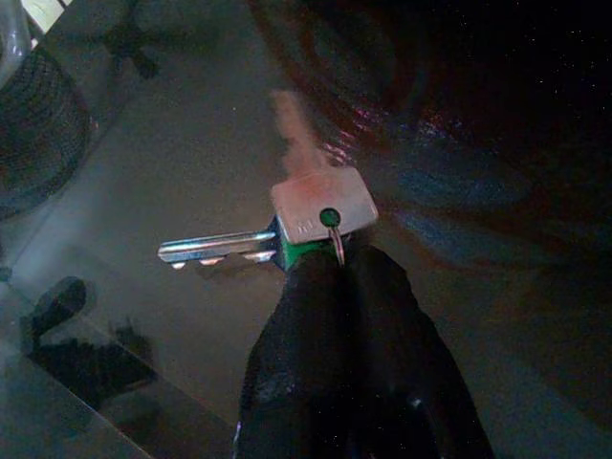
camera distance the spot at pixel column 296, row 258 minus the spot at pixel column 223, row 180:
-4 inches
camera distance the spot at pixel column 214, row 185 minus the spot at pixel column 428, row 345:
5 inches
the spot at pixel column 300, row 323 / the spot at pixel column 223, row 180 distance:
6 inches
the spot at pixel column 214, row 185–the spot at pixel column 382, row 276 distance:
5 inches
